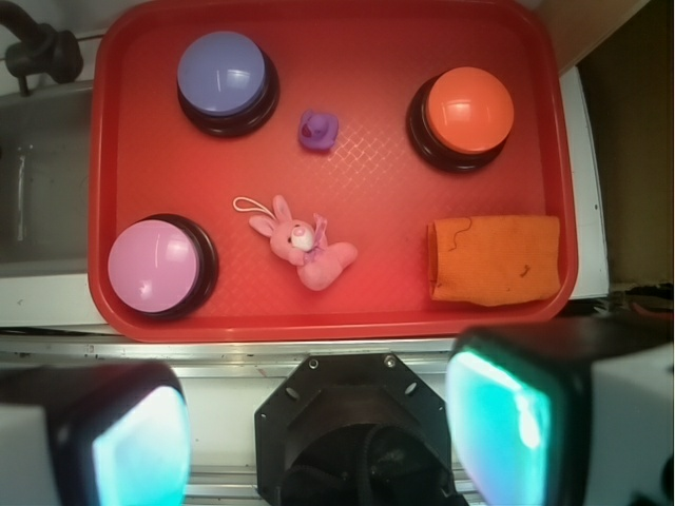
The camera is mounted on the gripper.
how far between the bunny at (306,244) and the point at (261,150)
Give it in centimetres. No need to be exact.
I get 10 centimeters.
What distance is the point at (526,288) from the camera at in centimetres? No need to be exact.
Estimated at 27 centimeters.
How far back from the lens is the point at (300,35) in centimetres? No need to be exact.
It's about 30 centimeters away.
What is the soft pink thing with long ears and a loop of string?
It is a small plush bunny.
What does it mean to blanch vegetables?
Boil them briefly, then cool them in ice water.
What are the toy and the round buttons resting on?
A red plastic tray.
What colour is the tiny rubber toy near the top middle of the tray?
The tiny rubber toy is purple.
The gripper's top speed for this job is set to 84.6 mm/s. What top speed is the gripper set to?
84.6 mm/s.
